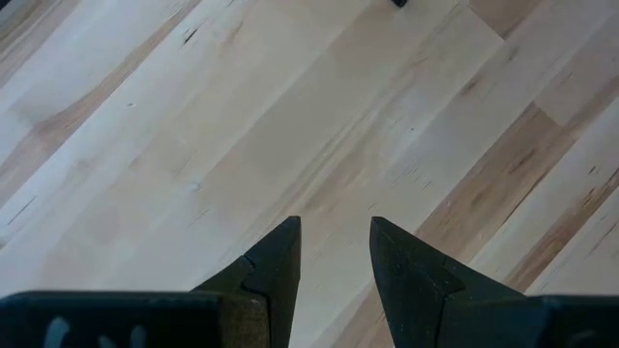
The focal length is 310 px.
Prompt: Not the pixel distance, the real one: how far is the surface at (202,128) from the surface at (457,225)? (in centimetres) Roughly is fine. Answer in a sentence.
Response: Measured in 3D, the distance from the surface at (202,128) to the surface at (457,225) is 19 centimetres.

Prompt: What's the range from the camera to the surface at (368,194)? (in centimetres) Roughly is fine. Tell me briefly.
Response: The camera depth at the surface at (368,194) is 22 centimetres.

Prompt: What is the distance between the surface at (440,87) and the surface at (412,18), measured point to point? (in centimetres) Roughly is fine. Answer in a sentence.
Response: A straight line from the surface at (440,87) to the surface at (412,18) would be 5 centimetres long.

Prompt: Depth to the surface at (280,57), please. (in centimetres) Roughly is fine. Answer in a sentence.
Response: The range from the camera to the surface at (280,57) is 22 centimetres.

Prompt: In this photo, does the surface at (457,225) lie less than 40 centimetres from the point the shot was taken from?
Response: yes

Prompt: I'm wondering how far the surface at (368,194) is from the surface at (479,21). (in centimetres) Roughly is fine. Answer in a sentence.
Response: From the surface at (479,21) to the surface at (368,194) it is 15 centimetres.

